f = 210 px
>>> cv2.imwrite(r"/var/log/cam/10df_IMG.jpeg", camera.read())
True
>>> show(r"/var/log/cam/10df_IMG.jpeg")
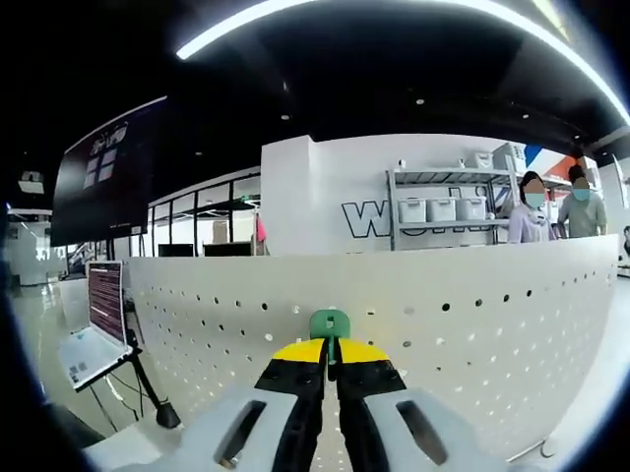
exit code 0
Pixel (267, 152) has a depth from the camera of 2.7 meters.
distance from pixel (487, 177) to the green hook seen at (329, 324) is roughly 2.8 meters
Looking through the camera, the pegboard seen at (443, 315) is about 0.1 meters away.
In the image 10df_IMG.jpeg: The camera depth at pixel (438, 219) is 1.8 meters.
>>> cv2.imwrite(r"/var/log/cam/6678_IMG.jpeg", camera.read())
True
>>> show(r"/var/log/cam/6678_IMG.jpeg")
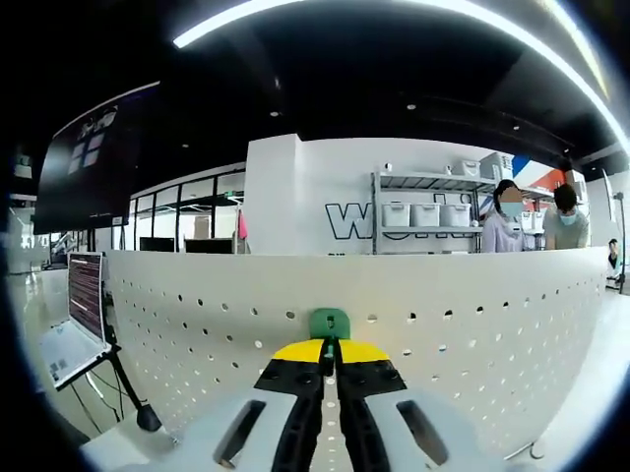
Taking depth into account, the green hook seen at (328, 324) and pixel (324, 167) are 2.7 meters apart.
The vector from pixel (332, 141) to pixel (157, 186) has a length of 4.3 meters.
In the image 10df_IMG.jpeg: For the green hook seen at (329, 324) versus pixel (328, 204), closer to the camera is the green hook seen at (329, 324).
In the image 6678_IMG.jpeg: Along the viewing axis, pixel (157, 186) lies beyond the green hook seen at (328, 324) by 3.6 meters.
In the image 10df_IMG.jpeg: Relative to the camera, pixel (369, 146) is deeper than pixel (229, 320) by 2.4 meters.
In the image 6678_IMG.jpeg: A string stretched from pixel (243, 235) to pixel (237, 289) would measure 2.5 meters.
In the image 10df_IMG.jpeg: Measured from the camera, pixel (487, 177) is 1.9 meters away.
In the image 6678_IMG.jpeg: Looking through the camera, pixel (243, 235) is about 2.4 meters away.
